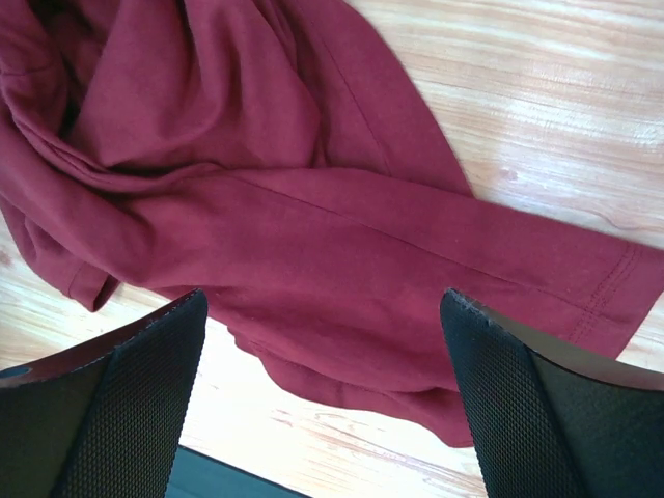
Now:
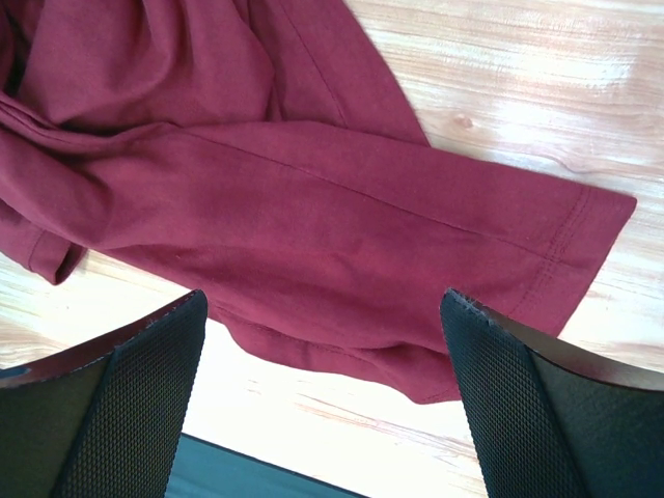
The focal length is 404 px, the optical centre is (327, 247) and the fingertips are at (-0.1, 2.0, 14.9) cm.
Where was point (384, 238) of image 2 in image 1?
[425, 285]
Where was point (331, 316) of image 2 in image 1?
[368, 359]
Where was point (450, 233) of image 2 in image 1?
[491, 283]
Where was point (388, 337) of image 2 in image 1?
[424, 382]
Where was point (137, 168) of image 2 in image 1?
[181, 209]
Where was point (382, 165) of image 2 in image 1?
[425, 214]
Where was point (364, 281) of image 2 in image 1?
[402, 326]
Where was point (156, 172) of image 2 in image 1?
[200, 214]
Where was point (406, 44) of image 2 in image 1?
[454, 96]
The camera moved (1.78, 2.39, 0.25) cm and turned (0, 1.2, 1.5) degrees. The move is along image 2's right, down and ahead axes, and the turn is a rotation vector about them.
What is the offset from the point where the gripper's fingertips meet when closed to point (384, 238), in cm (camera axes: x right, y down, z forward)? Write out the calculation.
Match in image 1: (425, 285)
Lens distortion: small
Corrected for the turn = (425, 285) rotated by (0, -1.2, -1.5) degrees = (417, 282)
Disparity in y = 282 - 238 = 44 px
Pixels from centre = 282 - 247 = 35 px
Depth = (focal length * move down - pixels from centre * move ahead) / disparity = (404 * 2.39 - 35 * 0.25) / 44 = (965.56 - 8.75) / 44 = 956.81 / 44 = 21.7 cm
Right of the camera = (x - centre x) * depth / focal length = (384 - 327) * 21.7 / 404 = 3.1 cm
Down from the camera = (y - centre y) * depth / focal length = (238 - 247) * 21.7 / 404 = -0.5 cm
From the fingertips = (right, down, depth) - fingertips = (3.1, -0.5, 21.7) - (-0.1, 2.0, 14.9) = (3.2, -2.5, 6.8) cm
Is that point where the fingertips would close? no
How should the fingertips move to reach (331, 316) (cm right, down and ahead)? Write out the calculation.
Match in image 1: (368, 359)
Lens distortion: small
Corrected for the turn = (368, 359) rotated by (0, -1.2, -1.5) degrees = (362, 358)
Disparity in y = 358 - 316 = 42 px
Pixels from centre = 358 - 247 = 111 px
Depth = (focal length * move down - pixels from centre * move ahead) / disparity = (404 * 2.39 - 111 * 0.25) / 42 = (965.56 - 27.75) / 42 = 937.81 / 42 = 22.3 cm
Right of the camera = (x - centre x) * depth / focal length = (331 - 327) * 22.3 / 404 = 0.2 cm
Down from the camera = (y - centre y) * depth / focal length = (316 - 247) * 22.3 / 404 = 3.8 cm
From the fingertips = (right, down, depth) - fingertips = (0.2, 3.8, 22.3) - (-0.1, 2.0, 14.9) = (0.3, 1.8, 7.4) cm
Is that point where the fingertips would close? no
